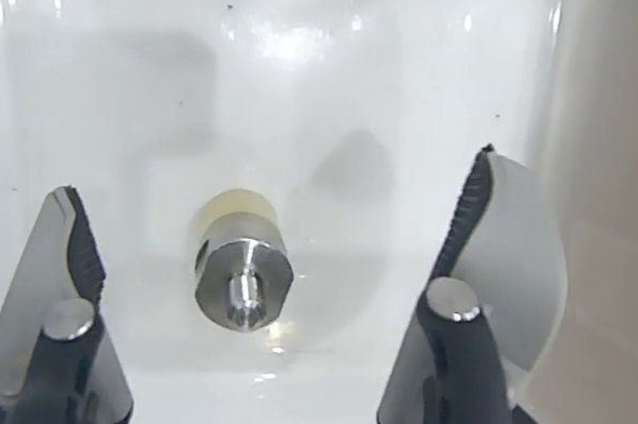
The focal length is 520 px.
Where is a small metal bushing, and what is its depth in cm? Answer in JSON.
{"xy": [244, 274], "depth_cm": 12.8}
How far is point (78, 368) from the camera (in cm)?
7.9
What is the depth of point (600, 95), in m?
0.152
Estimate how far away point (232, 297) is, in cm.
12.7
